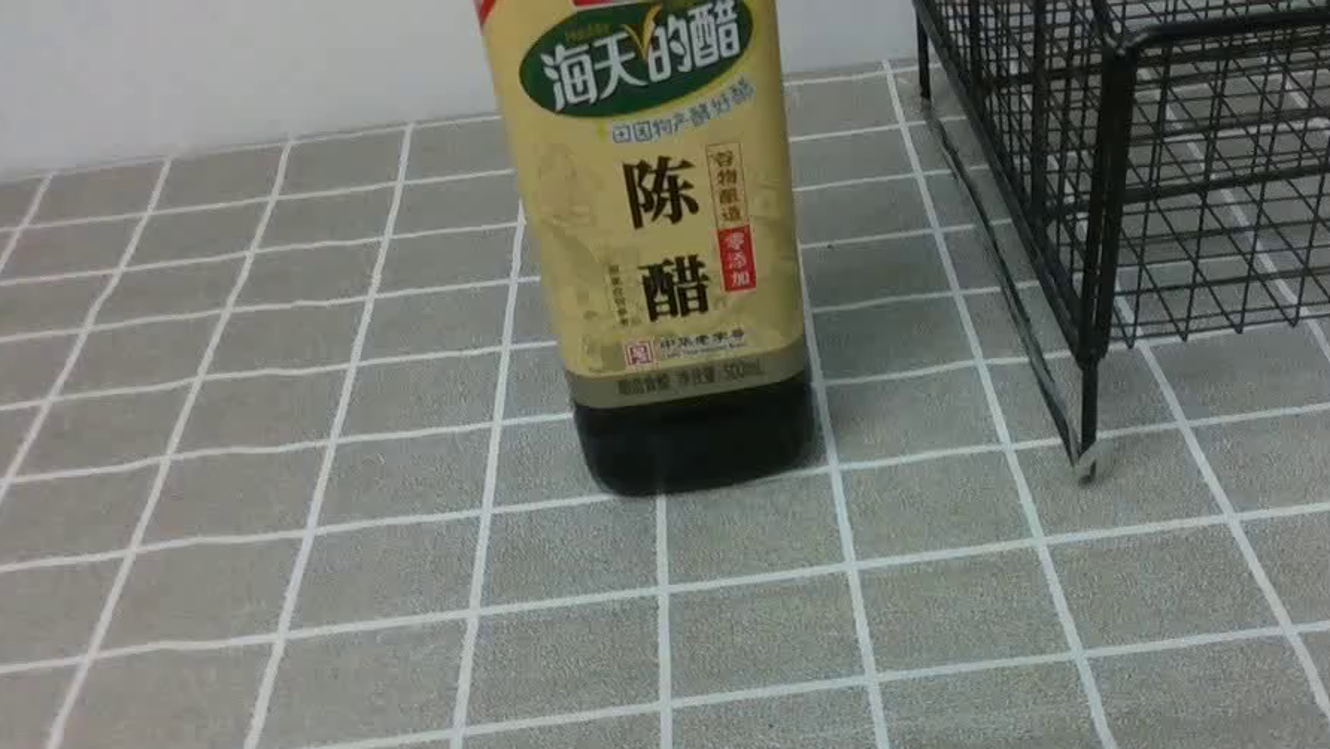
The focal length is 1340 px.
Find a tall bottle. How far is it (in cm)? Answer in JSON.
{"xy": [637, 79], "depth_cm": 29.3}
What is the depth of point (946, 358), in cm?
40.4
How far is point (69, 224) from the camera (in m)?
0.508
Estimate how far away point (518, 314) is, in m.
0.441
